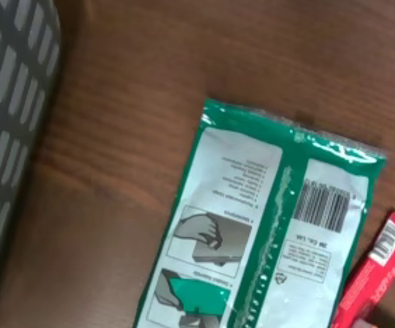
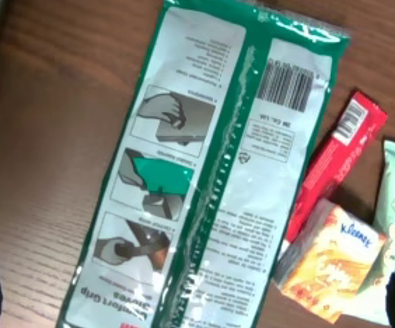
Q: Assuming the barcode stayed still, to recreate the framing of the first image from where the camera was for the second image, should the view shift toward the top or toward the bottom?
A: Toward the top.
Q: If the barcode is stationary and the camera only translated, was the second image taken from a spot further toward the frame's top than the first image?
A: No.
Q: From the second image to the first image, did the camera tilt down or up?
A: Up.
